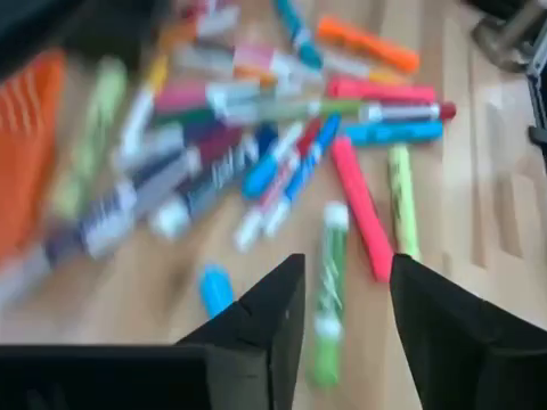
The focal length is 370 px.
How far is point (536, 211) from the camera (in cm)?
37.8
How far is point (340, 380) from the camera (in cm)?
22.5
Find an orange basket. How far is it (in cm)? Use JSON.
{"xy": [1, 126], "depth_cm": 21.9}
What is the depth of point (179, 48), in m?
0.310
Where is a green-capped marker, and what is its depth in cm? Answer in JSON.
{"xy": [328, 314], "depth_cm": 22.6}
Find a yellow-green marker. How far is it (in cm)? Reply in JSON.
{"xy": [70, 191], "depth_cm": 22.2}
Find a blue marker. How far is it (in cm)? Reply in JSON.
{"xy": [275, 218], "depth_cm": 25.4}
